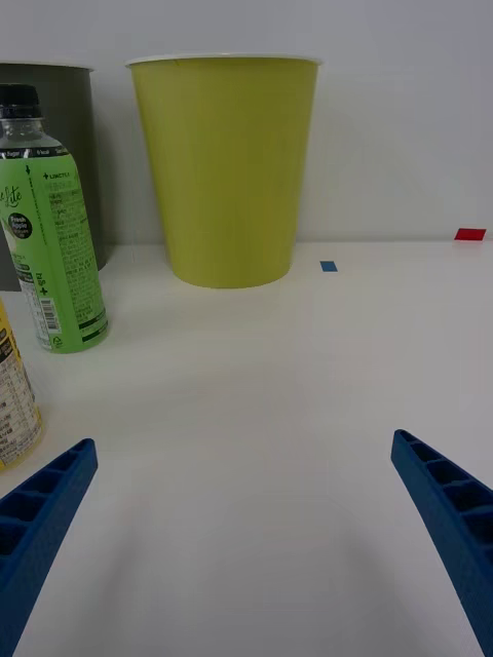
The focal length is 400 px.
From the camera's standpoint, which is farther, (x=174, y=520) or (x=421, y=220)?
(x=421, y=220)

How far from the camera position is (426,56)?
1.654ft

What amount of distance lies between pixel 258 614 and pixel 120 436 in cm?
14.0

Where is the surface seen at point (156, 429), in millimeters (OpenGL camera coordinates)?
(-60, -69, -275)

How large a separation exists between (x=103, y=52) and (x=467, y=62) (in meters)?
0.460

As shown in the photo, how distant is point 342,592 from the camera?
184 millimetres

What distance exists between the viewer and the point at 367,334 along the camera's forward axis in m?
0.383

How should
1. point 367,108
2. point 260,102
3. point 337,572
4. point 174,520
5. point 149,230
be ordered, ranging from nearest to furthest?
point 337,572 < point 174,520 < point 260,102 < point 367,108 < point 149,230

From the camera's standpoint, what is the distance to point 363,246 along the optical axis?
0.602 metres

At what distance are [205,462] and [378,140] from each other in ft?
1.657

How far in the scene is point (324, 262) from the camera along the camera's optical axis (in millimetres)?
548

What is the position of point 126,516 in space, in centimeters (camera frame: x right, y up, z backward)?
(-6.4, -10.2, -21.8)

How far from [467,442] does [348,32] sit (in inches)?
19.41

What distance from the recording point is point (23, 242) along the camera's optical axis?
301 mm

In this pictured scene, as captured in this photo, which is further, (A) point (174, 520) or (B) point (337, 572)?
(A) point (174, 520)

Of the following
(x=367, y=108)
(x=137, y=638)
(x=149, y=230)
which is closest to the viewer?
(x=137, y=638)

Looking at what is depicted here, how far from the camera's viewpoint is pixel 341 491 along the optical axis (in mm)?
232

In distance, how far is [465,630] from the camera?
171mm

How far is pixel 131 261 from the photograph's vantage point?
0.558m

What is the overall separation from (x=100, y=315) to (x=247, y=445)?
187 millimetres

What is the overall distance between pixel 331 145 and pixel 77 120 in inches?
12.86

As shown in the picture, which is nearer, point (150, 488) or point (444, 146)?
point (150, 488)

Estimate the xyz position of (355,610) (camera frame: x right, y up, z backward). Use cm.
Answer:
(4.9, -12.5, -17.7)
